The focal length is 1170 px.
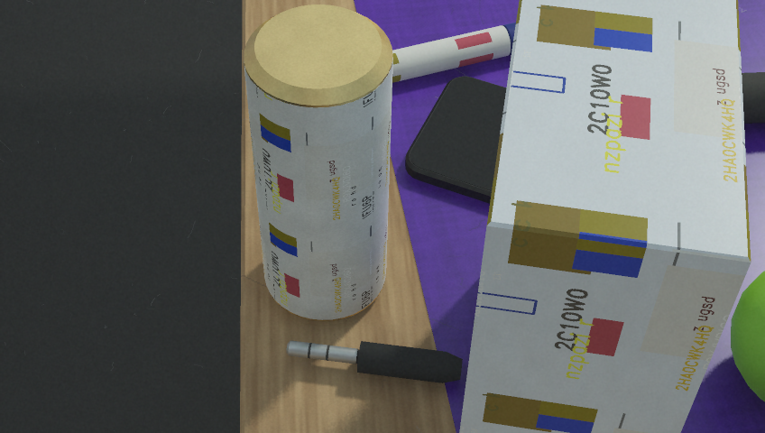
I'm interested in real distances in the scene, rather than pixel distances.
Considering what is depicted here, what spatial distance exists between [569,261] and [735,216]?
0.038 meters

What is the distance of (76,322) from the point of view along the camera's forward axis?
1649 millimetres

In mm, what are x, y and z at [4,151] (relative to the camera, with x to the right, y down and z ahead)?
(-604, -104, 1863)

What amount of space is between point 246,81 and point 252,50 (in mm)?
11

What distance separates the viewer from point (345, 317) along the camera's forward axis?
0.495m

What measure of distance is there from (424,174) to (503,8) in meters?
0.138

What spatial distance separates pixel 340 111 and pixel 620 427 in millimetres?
151

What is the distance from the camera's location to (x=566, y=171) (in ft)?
0.884

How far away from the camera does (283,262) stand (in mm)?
471

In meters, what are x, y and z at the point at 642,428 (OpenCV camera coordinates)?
(0.069, 0.056, 0.310)

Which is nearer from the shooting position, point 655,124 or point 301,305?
point 655,124

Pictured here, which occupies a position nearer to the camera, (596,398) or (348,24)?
(596,398)

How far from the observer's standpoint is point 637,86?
0.289 meters

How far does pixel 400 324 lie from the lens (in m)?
0.499

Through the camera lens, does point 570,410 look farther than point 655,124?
Yes

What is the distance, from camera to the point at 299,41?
1.357ft

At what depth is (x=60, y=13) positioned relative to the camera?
6.845ft
